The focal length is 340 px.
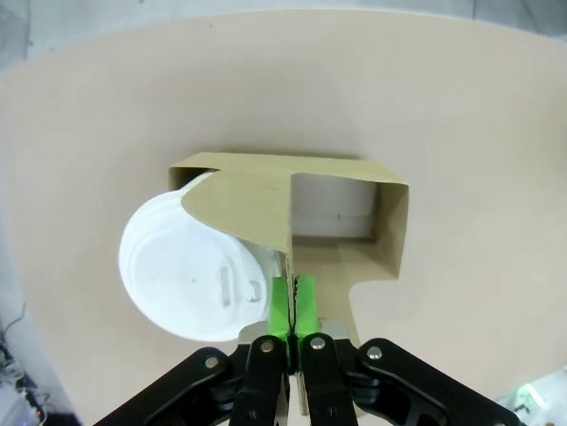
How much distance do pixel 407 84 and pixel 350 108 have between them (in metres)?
0.07

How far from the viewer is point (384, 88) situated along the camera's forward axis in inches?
13.59

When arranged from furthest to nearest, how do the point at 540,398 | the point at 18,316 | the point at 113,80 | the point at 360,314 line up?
1. the point at 18,316
2. the point at 540,398
3. the point at 360,314
4. the point at 113,80

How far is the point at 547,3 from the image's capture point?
3.486ft

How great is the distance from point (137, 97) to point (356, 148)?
24.2cm

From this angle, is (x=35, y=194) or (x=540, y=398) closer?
(x=35, y=194)

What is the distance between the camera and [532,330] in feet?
1.44

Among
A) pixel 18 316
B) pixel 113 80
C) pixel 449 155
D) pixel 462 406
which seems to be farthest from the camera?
pixel 18 316

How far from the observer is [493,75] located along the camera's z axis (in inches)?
13.59

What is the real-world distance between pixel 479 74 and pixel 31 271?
625 millimetres

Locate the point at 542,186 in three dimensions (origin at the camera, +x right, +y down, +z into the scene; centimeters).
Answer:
(36.1, -3.7, 38.3)

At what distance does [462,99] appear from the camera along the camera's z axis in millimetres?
351

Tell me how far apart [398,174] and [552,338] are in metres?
0.45

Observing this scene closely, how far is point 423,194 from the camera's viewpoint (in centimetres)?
37.5

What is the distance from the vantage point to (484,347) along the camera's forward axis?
17.15 inches

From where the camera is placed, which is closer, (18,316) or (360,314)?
(360,314)

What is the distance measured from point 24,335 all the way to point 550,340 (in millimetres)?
1989

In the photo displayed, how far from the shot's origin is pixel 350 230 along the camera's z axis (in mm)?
378

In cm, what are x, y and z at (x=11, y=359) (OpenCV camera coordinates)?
(-147.2, 78.8, 131.5)

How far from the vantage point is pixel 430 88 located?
0.35 m

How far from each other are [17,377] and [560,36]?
3.33 meters

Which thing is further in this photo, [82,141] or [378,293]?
[378,293]

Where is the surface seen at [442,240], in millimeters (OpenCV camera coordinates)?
(194, 34, 390)
